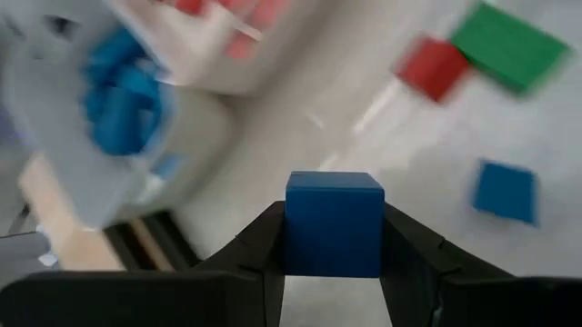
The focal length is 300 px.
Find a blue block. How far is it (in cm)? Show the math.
Pixel: (334, 200)
Endpoints: (286, 222), (382, 226)
Size in the image = sqrt((382 - 286)**2 + (226 - 222)**2) = 96 px
Actual size ~ 2.9 cm
Distance = focal length * actual size / size in the image = 300 * 2.9 / 96 = 9.1 cm
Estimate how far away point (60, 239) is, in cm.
38.7
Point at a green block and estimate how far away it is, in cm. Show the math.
Pixel: (507, 48)
Endpoints: (467, 20), (545, 71)
Size in the image = sqrt((545 - 467)**2 + (71 - 20)**2) = 93 px
Actual size ~ 5.2 cm
Distance = focal length * actual size / size in the image = 300 * 5.2 / 93 = 16.8 cm
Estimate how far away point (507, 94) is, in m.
0.180
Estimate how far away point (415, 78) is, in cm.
18.6
